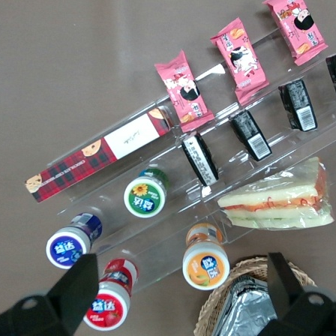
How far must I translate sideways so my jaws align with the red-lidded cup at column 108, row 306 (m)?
0.103 left
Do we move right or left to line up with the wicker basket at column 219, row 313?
right
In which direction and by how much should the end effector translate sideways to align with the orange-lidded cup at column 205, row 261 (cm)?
1.1 right
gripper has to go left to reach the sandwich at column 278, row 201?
no
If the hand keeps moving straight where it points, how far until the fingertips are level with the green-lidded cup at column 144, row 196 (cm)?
22.7
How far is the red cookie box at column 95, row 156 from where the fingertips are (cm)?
32.2
